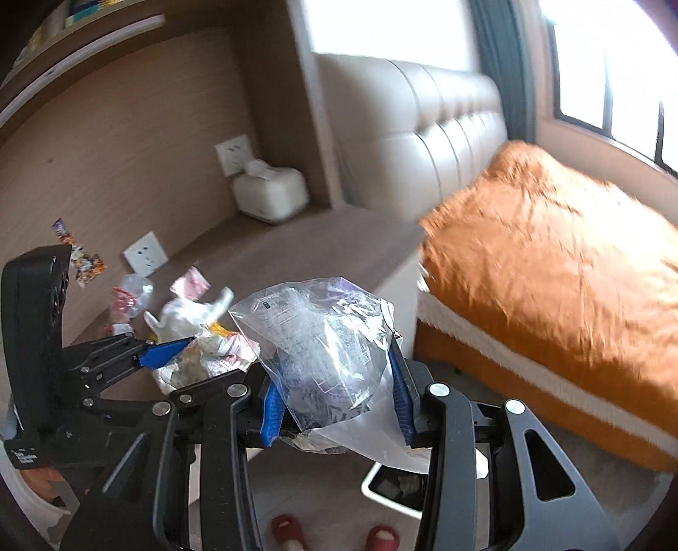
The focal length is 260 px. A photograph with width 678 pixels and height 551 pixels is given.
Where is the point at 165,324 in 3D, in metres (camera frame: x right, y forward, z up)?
(-0.241, 0.302, -0.063)

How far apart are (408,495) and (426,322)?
599 mm

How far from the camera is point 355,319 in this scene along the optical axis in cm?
10.7

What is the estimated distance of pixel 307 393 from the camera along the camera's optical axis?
3.35 inches

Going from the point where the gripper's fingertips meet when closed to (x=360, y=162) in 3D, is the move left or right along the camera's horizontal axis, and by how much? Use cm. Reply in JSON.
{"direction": "right", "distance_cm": 5.9}

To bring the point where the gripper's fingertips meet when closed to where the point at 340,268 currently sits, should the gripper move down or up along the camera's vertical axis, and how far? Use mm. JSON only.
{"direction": "up", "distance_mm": 52}

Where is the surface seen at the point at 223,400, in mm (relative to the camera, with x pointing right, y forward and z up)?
(-35, 67, -37)

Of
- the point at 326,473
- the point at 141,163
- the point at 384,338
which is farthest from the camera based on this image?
the point at 326,473

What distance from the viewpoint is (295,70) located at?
35.0 cm

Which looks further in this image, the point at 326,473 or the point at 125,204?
the point at 326,473

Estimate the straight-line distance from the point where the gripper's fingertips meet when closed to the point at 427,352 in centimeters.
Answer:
88.4

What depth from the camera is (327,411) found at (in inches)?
3.42

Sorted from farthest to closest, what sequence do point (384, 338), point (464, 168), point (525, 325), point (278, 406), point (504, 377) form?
1. point (464, 168)
2. point (504, 377)
3. point (525, 325)
4. point (384, 338)
5. point (278, 406)

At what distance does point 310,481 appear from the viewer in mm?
752

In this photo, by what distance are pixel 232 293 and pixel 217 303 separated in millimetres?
33

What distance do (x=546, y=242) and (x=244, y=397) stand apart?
1037 mm

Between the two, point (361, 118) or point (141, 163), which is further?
point (361, 118)

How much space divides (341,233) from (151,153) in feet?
1.455

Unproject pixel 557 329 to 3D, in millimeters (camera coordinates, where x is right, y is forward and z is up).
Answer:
(581, 497, -136)

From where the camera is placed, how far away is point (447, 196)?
2.896 ft

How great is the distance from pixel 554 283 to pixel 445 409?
0.821 m

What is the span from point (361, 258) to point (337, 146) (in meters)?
0.411

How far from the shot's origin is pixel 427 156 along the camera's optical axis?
29.69 inches

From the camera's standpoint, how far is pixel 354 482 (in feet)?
2.398

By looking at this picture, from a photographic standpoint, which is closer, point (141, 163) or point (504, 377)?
point (141, 163)

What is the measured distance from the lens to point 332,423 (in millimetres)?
87

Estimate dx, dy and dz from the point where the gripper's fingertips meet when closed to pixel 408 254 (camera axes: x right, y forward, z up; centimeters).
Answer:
(11.0, 27.1, 7.4)
